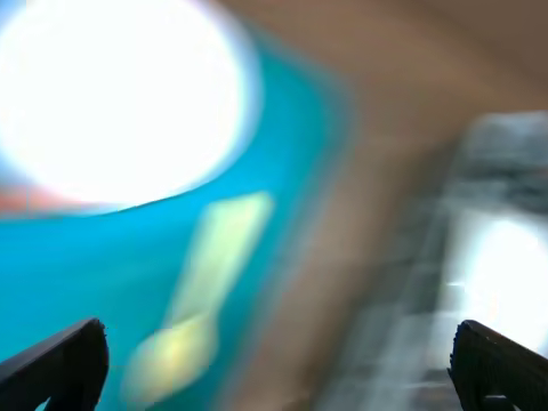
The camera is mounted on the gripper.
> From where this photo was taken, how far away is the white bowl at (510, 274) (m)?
0.332 meters
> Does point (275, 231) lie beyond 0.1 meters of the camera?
yes
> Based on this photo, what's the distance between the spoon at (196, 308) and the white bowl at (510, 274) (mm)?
279 millimeters
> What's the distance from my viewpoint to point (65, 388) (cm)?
7.9 centimeters
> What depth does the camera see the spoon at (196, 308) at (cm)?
28.8 centimeters
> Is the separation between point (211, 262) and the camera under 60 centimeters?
yes
